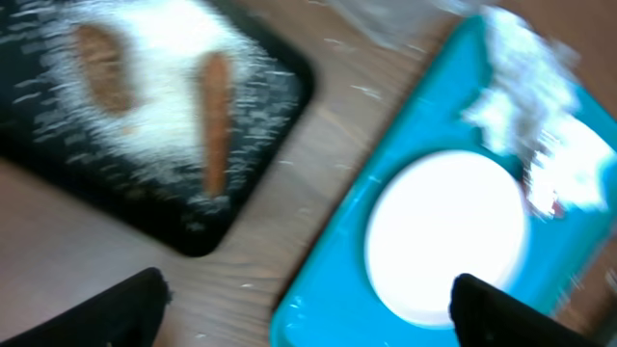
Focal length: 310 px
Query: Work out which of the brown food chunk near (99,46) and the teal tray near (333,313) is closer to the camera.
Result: brown food chunk
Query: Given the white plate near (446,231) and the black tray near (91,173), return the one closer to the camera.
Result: black tray
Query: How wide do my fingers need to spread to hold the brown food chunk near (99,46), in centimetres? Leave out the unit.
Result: 3
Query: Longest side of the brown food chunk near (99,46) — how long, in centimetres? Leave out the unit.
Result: 7
